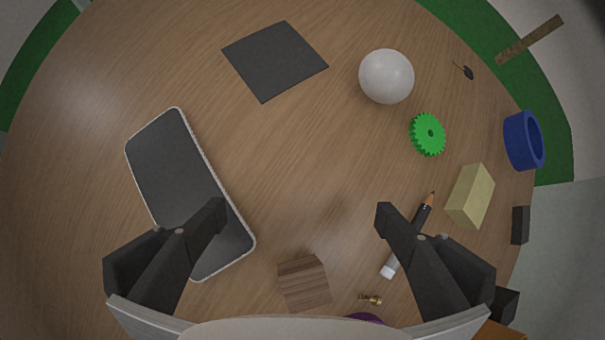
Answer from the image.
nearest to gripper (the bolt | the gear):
the bolt
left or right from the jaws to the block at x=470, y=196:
right
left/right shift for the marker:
right by 11.5cm
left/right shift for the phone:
left by 10.1cm
